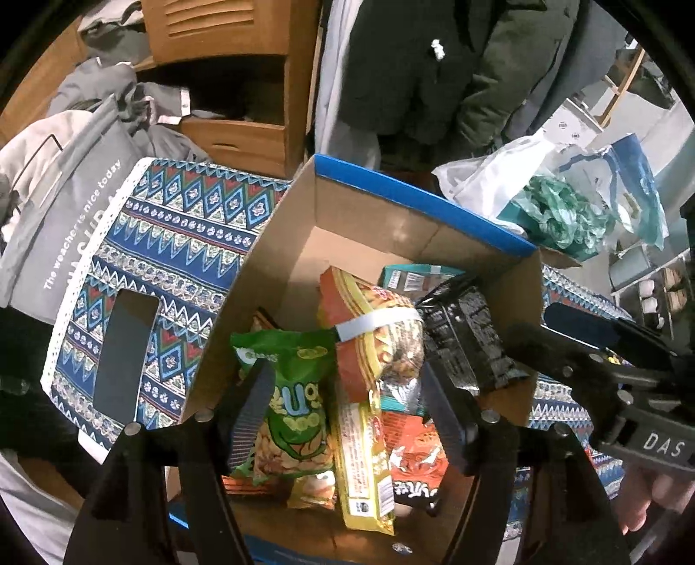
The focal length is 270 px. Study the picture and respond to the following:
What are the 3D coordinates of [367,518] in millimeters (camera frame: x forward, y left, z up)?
(149, -16, -173)

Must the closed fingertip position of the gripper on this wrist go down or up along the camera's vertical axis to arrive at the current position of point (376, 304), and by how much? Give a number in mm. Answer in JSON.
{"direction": "up", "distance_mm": 28}

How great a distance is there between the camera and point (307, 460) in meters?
0.16

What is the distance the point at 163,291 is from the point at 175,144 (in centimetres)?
56.4

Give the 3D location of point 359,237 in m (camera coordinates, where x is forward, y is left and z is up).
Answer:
(0.293, -0.014, 0.062)

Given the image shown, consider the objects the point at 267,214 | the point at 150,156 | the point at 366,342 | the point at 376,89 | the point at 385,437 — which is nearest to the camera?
the point at 366,342

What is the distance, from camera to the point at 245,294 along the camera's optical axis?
0.18 metres

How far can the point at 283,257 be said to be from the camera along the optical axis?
239mm

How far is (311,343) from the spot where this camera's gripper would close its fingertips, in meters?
0.05

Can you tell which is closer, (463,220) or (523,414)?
(523,414)

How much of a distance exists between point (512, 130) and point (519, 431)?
0.50 metres

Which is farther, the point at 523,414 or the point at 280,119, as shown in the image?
the point at 280,119

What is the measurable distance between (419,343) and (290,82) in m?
0.59

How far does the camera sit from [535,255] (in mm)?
198

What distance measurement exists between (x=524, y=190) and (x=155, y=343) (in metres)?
0.59

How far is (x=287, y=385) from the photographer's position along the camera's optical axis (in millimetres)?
152

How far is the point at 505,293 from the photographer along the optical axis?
0.23 meters

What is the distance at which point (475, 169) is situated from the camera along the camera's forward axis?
1.293 feet

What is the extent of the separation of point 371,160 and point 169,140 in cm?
58.7

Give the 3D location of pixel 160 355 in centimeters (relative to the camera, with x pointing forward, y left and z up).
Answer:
(23.5, 20.5, -7.0)

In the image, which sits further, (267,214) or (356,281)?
(267,214)

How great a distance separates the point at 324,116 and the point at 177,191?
0.35 metres

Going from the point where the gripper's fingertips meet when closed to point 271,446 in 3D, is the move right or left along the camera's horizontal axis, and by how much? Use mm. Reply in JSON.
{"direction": "left", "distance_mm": 52}

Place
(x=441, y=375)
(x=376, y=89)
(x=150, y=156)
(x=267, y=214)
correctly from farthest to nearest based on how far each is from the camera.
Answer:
(x=150, y=156) → (x=376, y=89) → (x=267, y=214) → (x=441, y=375)

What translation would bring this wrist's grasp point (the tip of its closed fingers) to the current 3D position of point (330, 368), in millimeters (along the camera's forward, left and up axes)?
(46, 10, -17)

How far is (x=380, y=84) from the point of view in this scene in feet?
1.10

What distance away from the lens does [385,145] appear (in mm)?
653
